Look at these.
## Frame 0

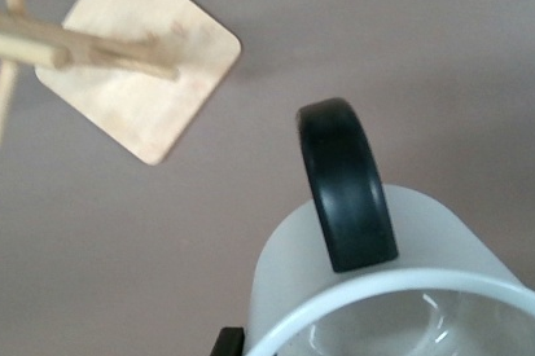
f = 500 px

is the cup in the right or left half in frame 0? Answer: Right.
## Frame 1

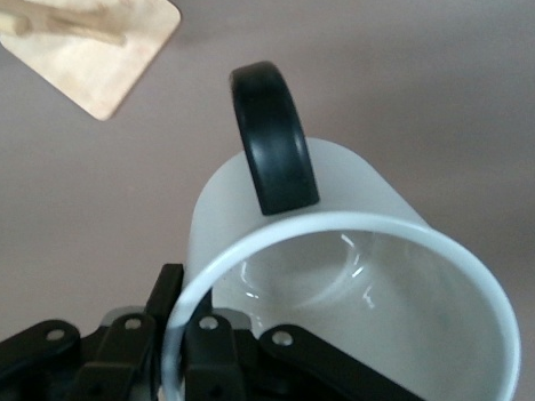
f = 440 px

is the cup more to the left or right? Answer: Right.
